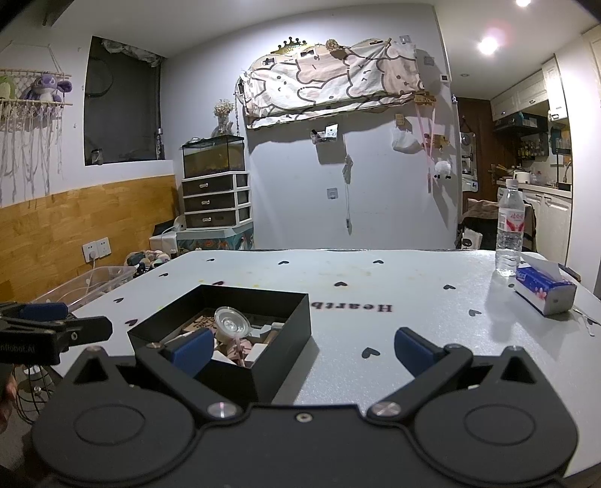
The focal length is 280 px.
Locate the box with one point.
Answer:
[286,319]

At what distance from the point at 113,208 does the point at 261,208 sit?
32.73 inches

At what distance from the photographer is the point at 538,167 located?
221.9 cm

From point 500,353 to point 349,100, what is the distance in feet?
4.244

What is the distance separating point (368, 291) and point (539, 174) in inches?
122.80

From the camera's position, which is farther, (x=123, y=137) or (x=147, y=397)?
(x=123, y=137)

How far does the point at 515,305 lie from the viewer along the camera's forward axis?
40.8 cm

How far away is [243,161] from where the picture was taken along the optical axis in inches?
58.06

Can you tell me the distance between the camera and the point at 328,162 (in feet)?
4.533

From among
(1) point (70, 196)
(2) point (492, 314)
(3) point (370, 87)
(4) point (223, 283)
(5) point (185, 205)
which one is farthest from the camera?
(5) point (185, 205)

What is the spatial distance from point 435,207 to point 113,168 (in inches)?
66.58

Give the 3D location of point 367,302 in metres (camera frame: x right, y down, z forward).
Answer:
(0.113, 0.078, 0.502)

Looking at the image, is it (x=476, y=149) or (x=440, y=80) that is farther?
(x=476, y=149)

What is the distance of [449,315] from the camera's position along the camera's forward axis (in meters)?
0.422

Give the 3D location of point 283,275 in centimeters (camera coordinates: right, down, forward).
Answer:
(-5.5, 3.7, 67.6)

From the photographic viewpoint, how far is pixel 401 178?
1.303 metres

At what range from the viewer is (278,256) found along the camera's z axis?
2.727 feet

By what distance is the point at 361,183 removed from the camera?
137.0cm
